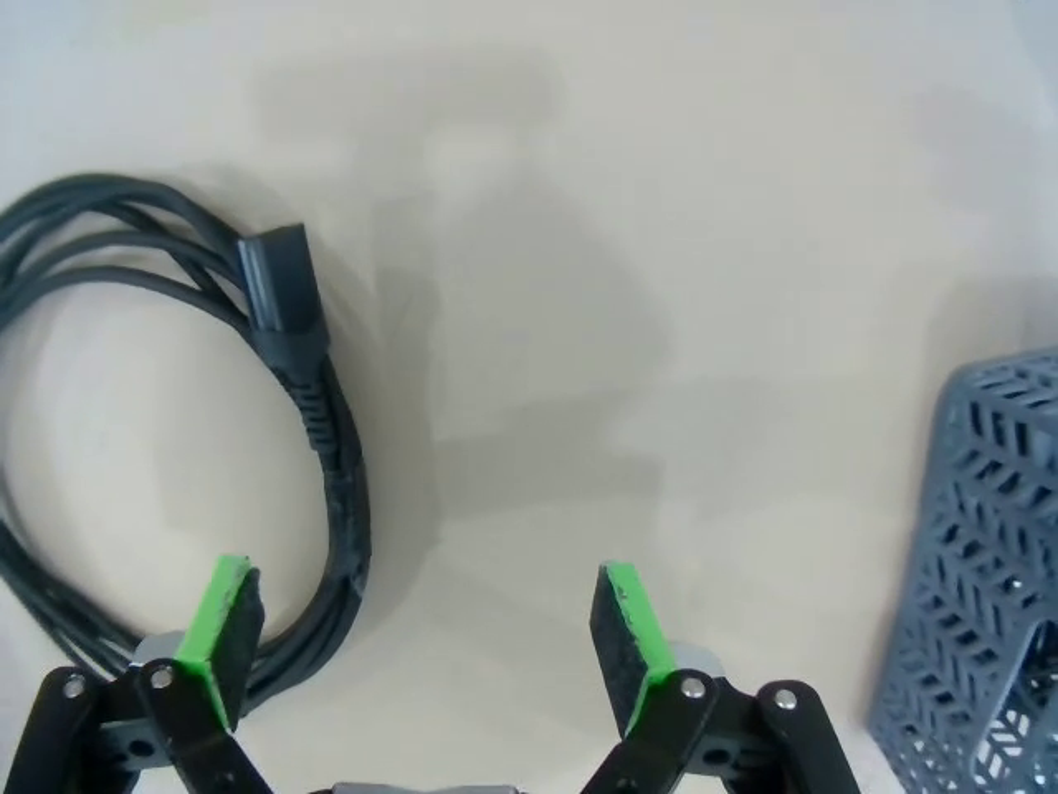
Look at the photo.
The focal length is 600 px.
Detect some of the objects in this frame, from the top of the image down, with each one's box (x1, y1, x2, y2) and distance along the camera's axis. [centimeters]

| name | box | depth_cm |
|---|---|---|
| coiled black power cable | [0, 174, 370, 710] | 12.4 |
| blue-gray plastic basket | [870, 351, 1058, 794] | 17.1 |

